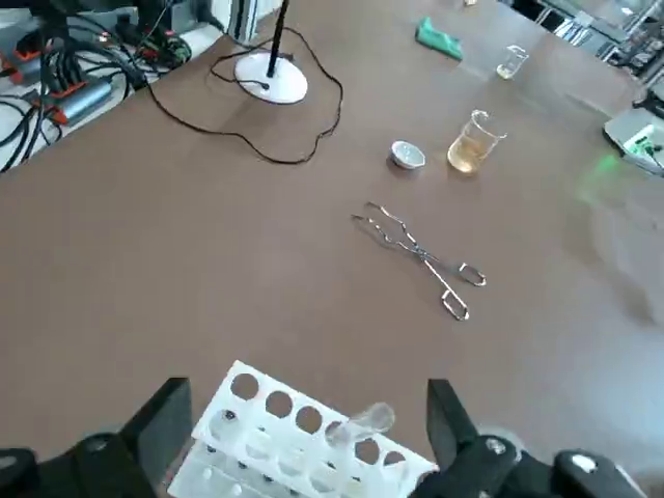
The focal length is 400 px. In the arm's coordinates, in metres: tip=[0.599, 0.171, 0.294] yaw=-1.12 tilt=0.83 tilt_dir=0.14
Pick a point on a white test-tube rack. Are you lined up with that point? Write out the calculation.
White test-tube rack: at (250, 451)
Where the gripper would land, going straight down: (246, 468)
Offset right in the picture ≈ 0.001 m
Offset up in the picture ≈ 0.012 m
Picture right, in the arm's axes = (cos(yaw), sin(yaw)) = (cos(-1.12), sin(-1.12)) = (0.436, -0.900)
Picture up, in the arm's axes = (-sin(yaw), cos(yaw)) = (0.900, 0.436)
Move = offset right * picture right + offset up * picture up = 0.001 * (0.436, -0.900) + 0.012 * (0.900, 0.436) = (0.011, 0.004) m
Target = tip + move = (0.599, 0.171) + (0.011, 0.004) = (0.610, 0.175) m
Length of the move = sqrt(0.011^2 + 0.004^2) = 0.012 m
Lined up (within 0.02 m)? 0.012 < 0.02, so yes
